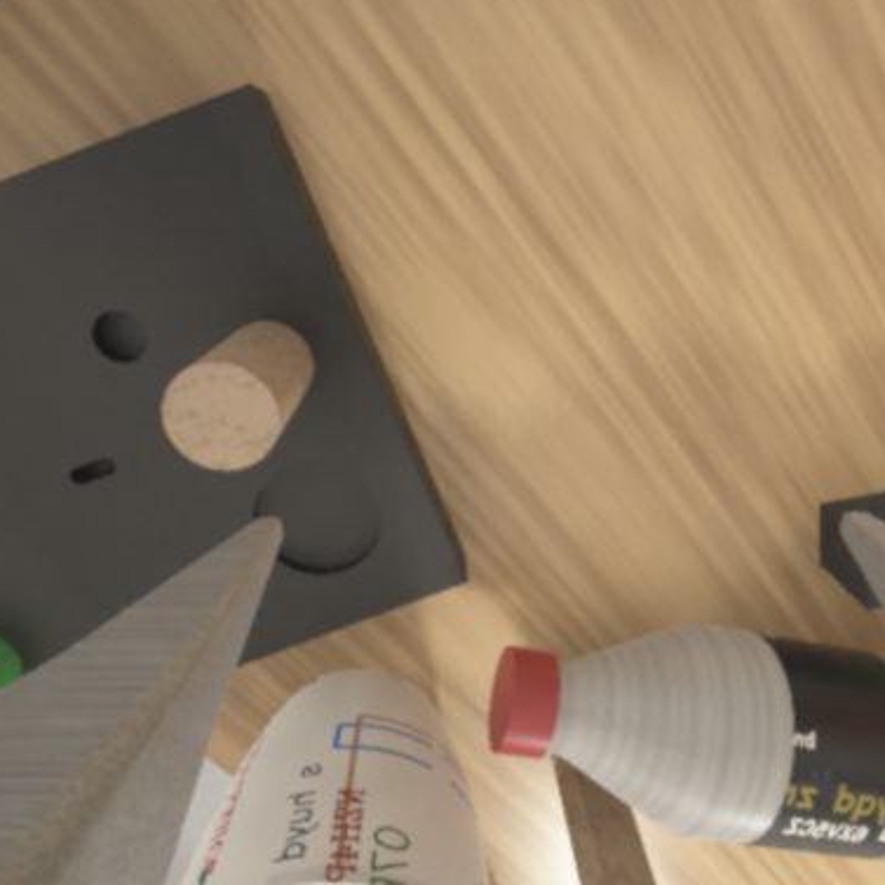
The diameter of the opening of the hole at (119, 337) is 0.5 inches.
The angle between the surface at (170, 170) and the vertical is 90°.
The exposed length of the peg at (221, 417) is 1.8 inches.
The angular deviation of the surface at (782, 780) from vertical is 74°.
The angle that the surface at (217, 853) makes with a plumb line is 3°.
